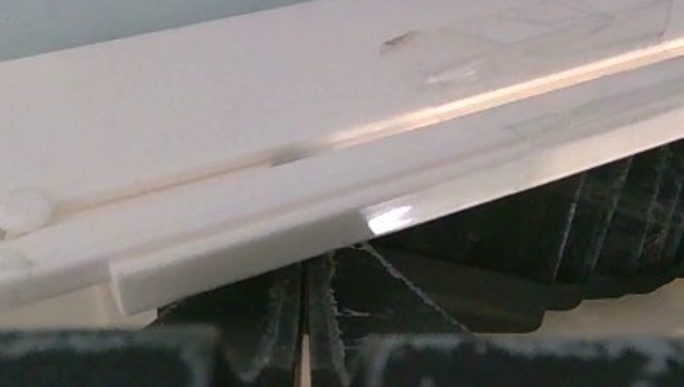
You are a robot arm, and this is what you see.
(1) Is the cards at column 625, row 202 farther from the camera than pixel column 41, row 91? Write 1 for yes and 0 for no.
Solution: 1
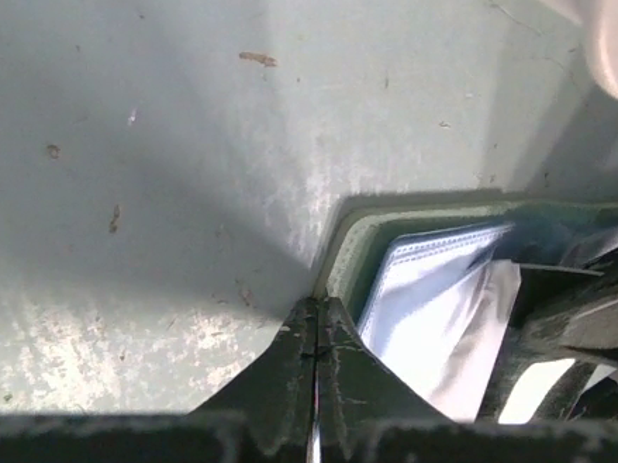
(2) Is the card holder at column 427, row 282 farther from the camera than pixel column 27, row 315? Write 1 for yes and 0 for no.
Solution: 1
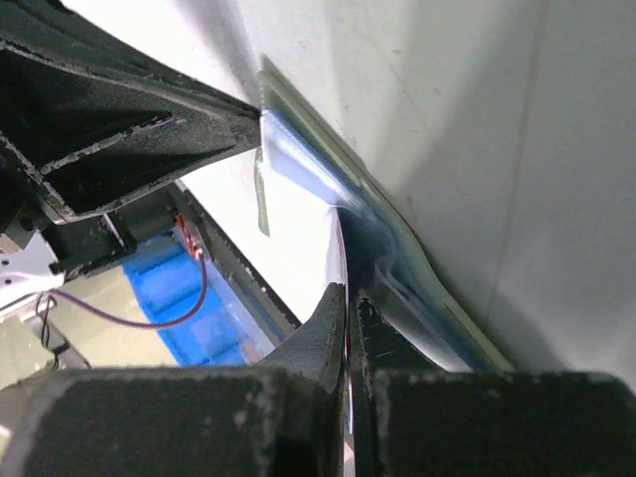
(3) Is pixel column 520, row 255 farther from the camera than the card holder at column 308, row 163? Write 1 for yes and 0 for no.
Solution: 0
